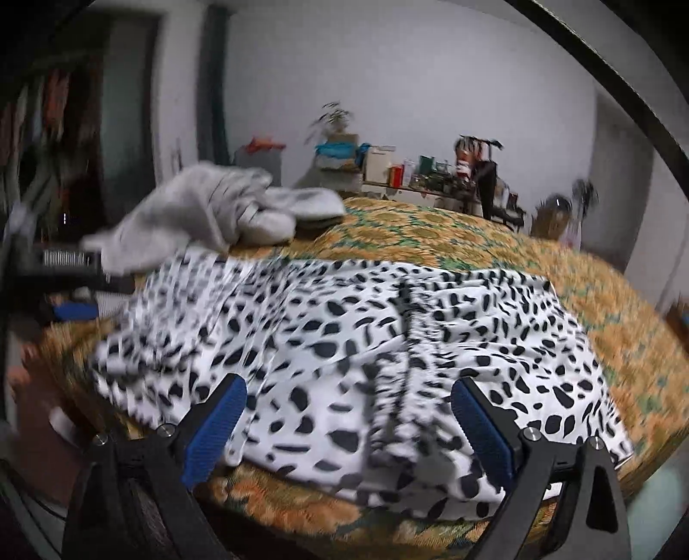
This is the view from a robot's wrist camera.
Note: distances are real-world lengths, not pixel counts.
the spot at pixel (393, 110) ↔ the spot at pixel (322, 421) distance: 105 inches
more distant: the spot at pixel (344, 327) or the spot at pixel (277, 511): the spot at pixel (344, 327)
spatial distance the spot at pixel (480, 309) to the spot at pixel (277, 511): 9 inches
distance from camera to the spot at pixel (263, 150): 95 inches
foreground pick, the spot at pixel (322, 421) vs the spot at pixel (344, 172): the spot at pixel (322, 421)
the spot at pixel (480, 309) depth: 9 inches
